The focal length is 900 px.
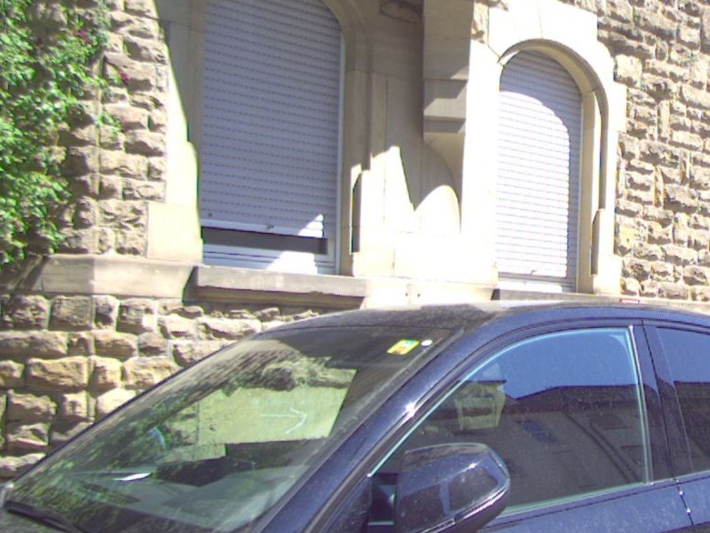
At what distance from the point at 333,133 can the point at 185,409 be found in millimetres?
4246

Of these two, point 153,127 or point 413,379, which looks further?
point 153,127

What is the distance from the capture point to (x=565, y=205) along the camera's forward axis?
7.99 meters

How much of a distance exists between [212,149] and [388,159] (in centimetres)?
127

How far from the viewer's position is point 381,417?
11.5ft

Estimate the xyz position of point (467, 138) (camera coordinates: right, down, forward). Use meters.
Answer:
(0.91, -0.97, 7.21)

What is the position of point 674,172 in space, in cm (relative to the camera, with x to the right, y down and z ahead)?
(308, -89, 843)

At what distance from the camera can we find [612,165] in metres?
7.99

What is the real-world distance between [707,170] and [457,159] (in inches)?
124

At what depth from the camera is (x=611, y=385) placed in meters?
2.35

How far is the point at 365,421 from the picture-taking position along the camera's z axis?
134 inches

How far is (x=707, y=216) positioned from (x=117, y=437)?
732cm

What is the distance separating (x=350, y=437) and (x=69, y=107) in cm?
323

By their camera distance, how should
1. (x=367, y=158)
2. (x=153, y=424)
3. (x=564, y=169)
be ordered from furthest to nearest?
(x=564, y=169) > (x=367, y=158) > (x=153, y=424)

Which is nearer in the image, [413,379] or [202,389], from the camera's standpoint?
[413,379]

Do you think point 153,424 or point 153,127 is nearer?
point 153,424

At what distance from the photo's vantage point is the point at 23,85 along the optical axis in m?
5.84

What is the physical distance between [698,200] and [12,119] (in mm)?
6077

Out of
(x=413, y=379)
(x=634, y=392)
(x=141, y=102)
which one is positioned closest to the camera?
(x=413, y=379)

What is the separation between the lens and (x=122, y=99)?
5914 mm

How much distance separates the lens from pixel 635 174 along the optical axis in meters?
8.13

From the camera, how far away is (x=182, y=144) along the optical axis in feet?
19.9

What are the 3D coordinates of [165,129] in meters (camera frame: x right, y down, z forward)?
(-1.14, -0.81, 6.02)
